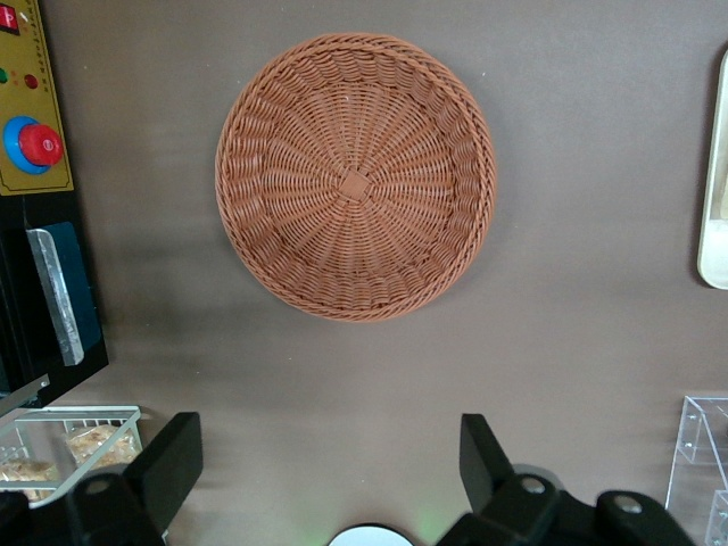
Query: What's the distance between the point at (x=708, y=57) and the point at (x=272, y=321)?
Options: 119.6 cm | 55.1 cm
Result: 55.1 cm
Query: The basket seen at (x=355, y=176) is how far from the point at (x=703, y=482)?
Options: 59.5 cm | 119.8 cm | 241.4 cm
Result: 59.5 cm
Query: Please identify which of the point at (x=486, y=143) and the basket seen at (x=355, y=176) is nearest the camera.
Options: the basket seen at (x=355, y=176) | the point at (x=486, y=143)
Result: the point at (x=486, y=143)
